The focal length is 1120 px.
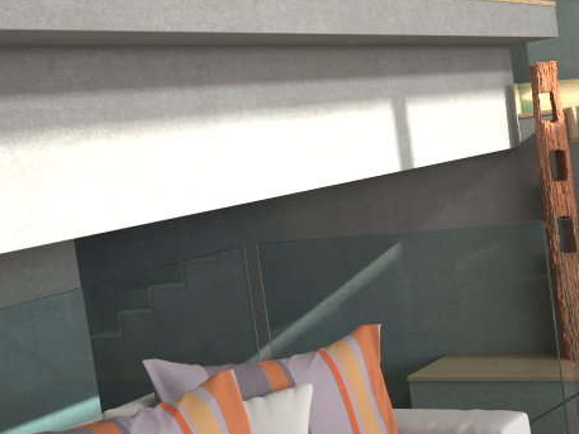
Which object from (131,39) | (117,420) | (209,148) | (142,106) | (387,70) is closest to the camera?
(117,420)

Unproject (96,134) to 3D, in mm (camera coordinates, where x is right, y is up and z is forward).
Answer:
(-596, 255, 3493)

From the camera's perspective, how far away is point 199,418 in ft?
8.55

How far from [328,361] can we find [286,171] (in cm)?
141

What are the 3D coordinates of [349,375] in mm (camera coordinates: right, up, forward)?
(163, -432, 3049)

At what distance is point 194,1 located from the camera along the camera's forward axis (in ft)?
11.4

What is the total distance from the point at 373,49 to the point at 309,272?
1.04m

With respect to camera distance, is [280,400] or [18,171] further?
[18,171]

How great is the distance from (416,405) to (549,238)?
6.21ft

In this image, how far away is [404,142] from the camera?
517 cm

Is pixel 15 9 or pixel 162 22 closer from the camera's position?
pixel 15 9

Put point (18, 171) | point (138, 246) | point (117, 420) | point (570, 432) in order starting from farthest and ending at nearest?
point (138, 246), point (570, 432), point (18, 171), point (117, 420)

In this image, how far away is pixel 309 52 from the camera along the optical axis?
4.55 m

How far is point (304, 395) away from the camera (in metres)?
2.90

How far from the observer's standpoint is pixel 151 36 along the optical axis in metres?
3.41

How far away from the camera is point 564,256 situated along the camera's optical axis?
13.6ft

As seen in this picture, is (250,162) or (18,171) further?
(250,162)

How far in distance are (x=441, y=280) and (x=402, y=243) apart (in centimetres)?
22

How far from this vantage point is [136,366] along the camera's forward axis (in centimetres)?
430

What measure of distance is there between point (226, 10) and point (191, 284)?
1389 millimetres

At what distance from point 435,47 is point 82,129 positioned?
2530 mm

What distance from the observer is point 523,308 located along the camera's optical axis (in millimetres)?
4271

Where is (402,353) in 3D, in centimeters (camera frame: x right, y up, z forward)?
(46, -56, 459)
